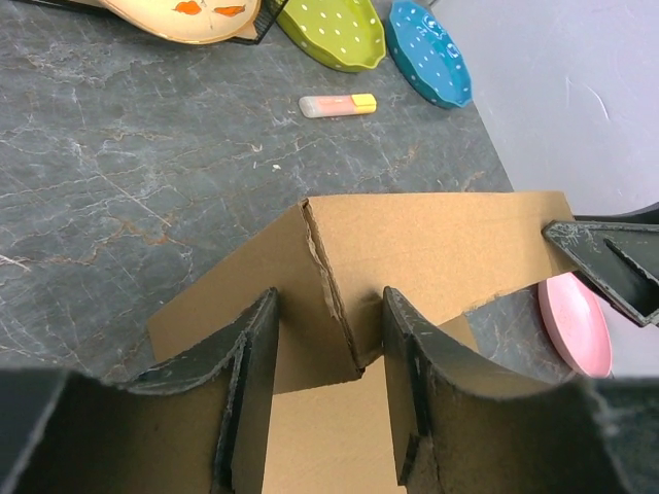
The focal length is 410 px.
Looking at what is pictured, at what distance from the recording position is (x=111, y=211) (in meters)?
0.268

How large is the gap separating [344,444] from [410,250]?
216 millimetres

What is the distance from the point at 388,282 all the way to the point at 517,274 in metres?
0.111

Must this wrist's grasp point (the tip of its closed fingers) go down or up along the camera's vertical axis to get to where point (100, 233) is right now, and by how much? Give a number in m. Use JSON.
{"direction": "up", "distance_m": 0.028}

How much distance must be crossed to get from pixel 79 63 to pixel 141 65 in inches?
1.79

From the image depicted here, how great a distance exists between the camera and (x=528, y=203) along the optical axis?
264 mm

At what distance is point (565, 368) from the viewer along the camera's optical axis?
60.1cm

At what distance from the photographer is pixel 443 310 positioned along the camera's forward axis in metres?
0.169

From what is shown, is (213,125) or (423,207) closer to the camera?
(423,207)

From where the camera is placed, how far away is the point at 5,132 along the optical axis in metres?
0.245

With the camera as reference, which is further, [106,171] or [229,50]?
[229,50]

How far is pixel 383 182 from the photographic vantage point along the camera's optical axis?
1.547 feet

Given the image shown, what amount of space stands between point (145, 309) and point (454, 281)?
0.642 ft

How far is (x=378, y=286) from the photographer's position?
0.145 meters

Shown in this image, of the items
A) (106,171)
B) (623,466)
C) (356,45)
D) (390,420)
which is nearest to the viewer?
(623,466)

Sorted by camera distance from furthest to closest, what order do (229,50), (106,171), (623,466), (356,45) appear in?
1. (356,45)
2. (229,50)
3. (106,171)
4. (623,466)

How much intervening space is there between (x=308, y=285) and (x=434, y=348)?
57mm

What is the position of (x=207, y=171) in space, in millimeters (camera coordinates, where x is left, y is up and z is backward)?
(104, 62, -326)

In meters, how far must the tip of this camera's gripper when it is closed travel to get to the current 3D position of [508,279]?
0.115

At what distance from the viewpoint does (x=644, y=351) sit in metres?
0.655

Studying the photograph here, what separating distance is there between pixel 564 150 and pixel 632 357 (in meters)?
0.365

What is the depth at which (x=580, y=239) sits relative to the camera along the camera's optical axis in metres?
0.260

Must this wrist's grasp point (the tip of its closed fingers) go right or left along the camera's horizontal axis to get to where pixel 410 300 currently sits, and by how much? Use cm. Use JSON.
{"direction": "right", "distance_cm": 3.1}

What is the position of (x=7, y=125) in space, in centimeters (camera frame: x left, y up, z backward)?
(20.3, 7.6, -24.7)

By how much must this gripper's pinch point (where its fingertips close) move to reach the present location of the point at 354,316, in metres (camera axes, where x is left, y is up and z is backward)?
(-0.008, -0.004, 0.017)

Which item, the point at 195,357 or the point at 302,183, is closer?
the point at 195,357

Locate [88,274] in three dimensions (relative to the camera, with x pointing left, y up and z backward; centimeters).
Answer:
(15.2, -1.6, -24.6)
